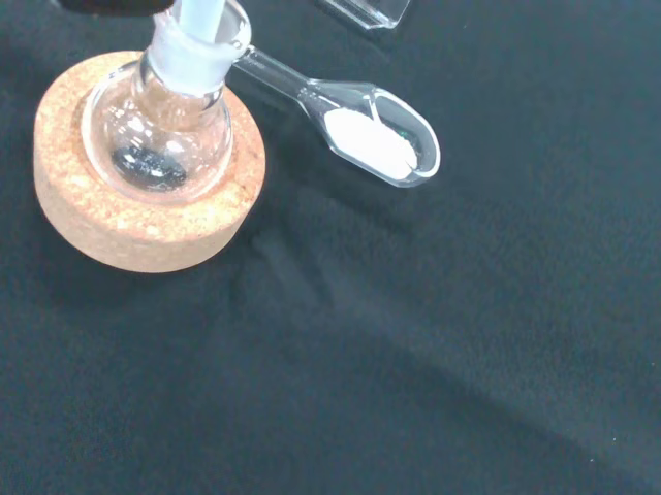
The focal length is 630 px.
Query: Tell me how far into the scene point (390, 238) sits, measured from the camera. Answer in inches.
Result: Close to 11.4 inches.
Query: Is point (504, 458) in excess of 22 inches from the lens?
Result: no
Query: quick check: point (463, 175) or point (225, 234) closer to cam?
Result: Should be point (225, 234).
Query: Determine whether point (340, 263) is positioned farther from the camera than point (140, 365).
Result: yes
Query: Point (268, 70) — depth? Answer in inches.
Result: 11.1 inches, roughly.
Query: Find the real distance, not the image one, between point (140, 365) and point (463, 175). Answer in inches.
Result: Looks like 7.4 inches.
